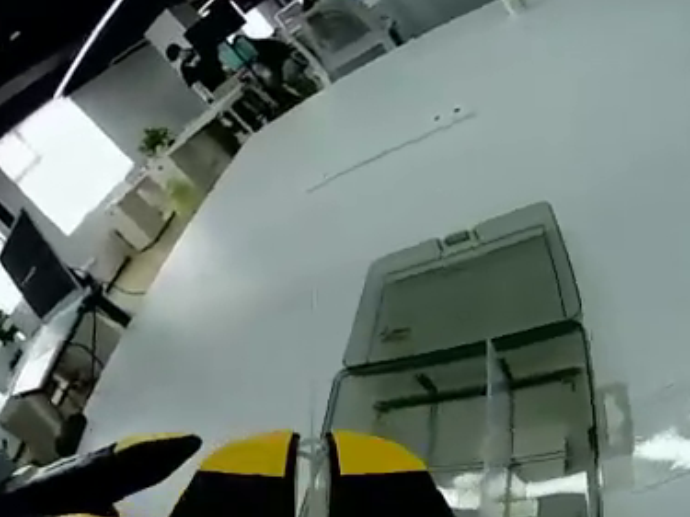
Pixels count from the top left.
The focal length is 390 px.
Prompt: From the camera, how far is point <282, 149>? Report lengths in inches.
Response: About 36.0 in.

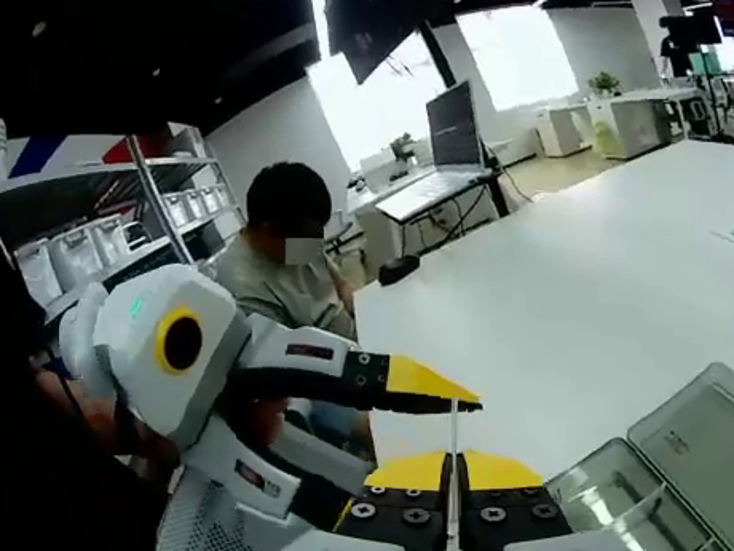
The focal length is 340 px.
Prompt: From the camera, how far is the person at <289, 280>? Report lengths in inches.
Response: About 37.6 in.

